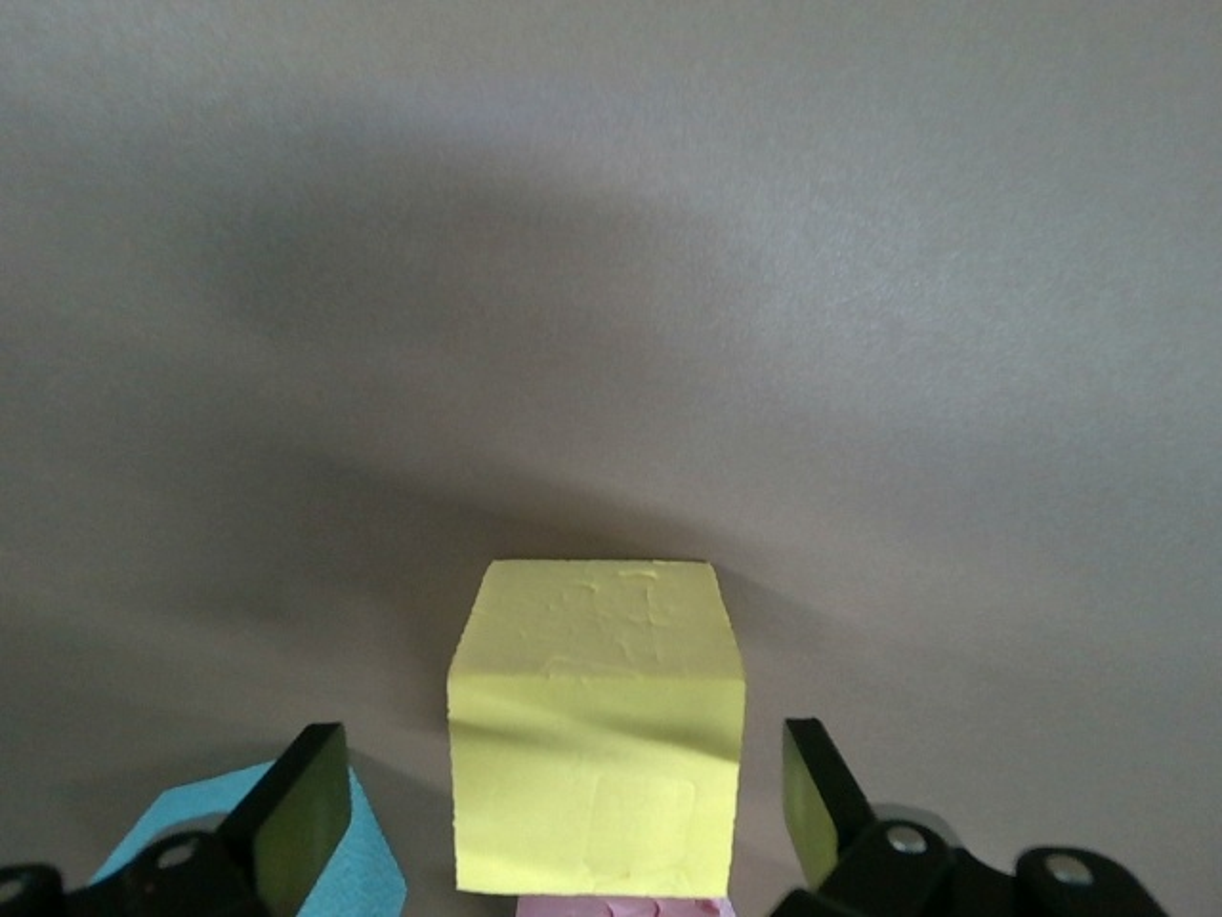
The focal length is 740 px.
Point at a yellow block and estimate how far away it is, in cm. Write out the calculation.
Position in the image: (600, 692)
Edge pixels: (451, 729), (741, 729)
Size in pixels = 741 - 451 = 290 px
Physical size ≈ 6.0 cm
Distance from the camera = focal length * physical size / size in pixels = 740 * 6.0 / 290 = 15.3 cm
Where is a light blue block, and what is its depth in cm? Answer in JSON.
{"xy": [363, 879], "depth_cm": 21.6}
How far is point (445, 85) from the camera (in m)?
0.173
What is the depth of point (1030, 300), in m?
0.186
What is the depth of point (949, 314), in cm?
18.8
